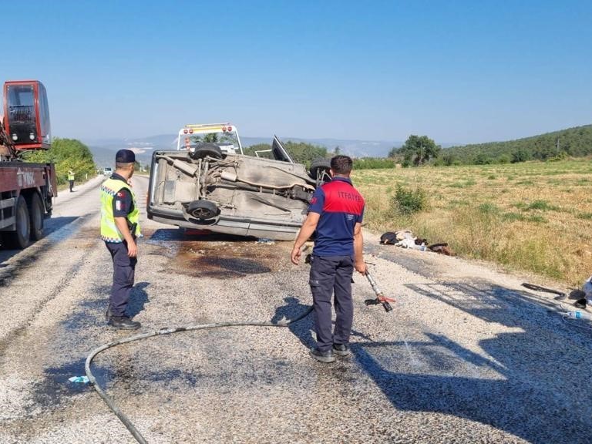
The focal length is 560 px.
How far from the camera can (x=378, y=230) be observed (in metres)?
13.8

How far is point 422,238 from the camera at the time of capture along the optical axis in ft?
38.6

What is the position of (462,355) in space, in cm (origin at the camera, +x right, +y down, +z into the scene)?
(139, 112, 478)

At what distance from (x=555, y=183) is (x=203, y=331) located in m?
32.9

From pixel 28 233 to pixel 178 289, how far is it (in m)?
5.11

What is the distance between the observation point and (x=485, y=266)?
30.2 ft

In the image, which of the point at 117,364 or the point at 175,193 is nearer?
the point at 117,364

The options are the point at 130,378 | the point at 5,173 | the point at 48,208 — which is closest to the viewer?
the point at 130,378

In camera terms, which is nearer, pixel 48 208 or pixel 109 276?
pixel 109 276

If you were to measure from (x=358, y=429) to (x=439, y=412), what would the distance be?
622mm

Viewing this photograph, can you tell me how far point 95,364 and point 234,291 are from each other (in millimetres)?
2725

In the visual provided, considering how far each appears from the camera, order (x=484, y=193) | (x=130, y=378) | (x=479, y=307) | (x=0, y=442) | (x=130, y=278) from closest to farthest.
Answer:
(x=0, y=442), (x=130, y=378), (x=130, y=278), (x=479, y=307), (x=484, y=193)

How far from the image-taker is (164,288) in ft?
22.6

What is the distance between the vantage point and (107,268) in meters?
8.01

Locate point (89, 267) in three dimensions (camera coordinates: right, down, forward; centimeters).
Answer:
(-305, 68, 806)

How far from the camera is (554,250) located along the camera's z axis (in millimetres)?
10104

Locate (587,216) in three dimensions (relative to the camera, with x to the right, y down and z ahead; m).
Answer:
(8.85, -0.18, 17.63)

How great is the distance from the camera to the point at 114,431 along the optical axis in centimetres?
322

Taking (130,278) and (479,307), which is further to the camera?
(479,307)

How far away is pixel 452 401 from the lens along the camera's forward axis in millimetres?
3846

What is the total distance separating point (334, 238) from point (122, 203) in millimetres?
1945

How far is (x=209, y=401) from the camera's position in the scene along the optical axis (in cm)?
371

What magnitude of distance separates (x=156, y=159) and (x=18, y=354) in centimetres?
624
